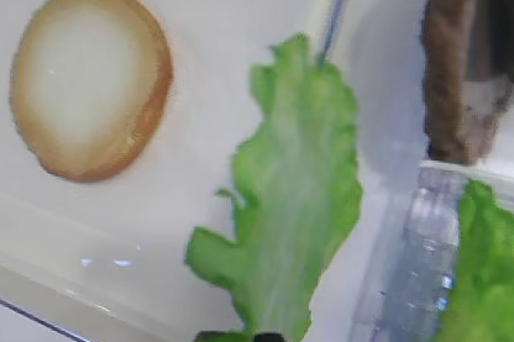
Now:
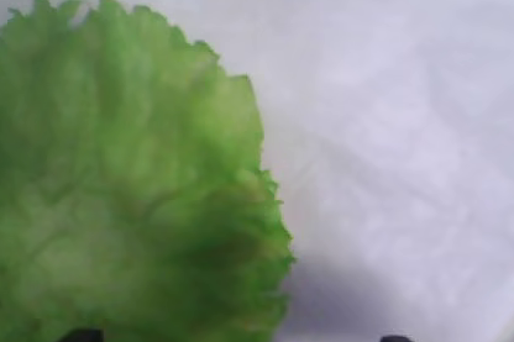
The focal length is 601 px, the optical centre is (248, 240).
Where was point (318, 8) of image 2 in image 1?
out of view
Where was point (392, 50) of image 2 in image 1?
out of view
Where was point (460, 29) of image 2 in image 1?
out of view
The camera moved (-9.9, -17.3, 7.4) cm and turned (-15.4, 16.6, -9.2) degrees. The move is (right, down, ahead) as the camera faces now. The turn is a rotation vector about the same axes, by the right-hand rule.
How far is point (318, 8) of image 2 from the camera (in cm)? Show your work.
Match in image 1: out of view, so can't triangulate
Depth by eye ≈ 15.9 cm
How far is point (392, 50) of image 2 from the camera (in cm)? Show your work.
Match in image 1: out of view, so can't triangulate
Depth by eye ≈ 15.8 cm
